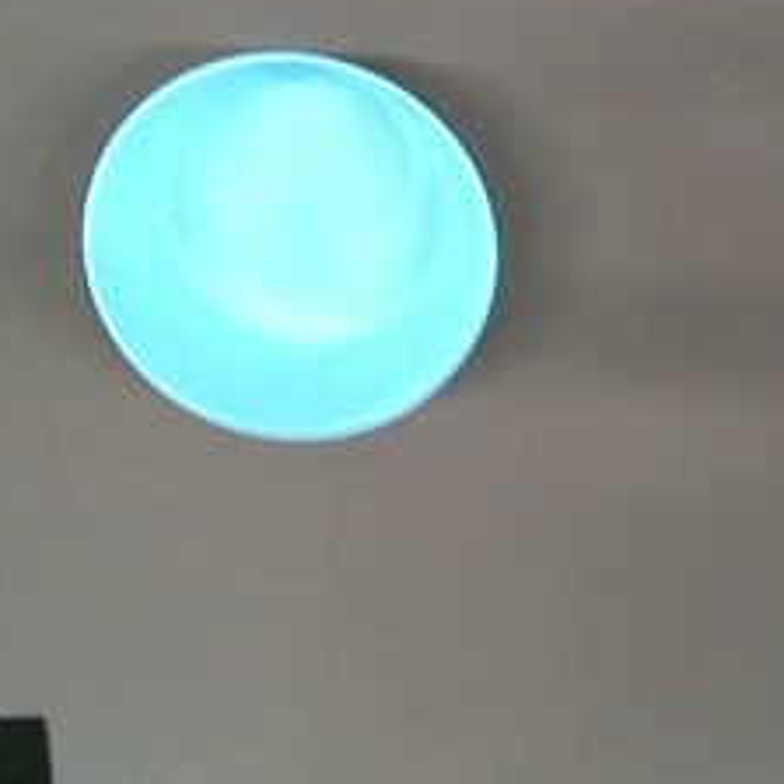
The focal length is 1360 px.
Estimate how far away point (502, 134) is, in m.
0.43
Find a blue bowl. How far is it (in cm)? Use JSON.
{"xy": [292, 246], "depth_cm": 44.0}
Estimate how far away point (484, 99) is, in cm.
43.0
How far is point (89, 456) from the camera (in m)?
0.46
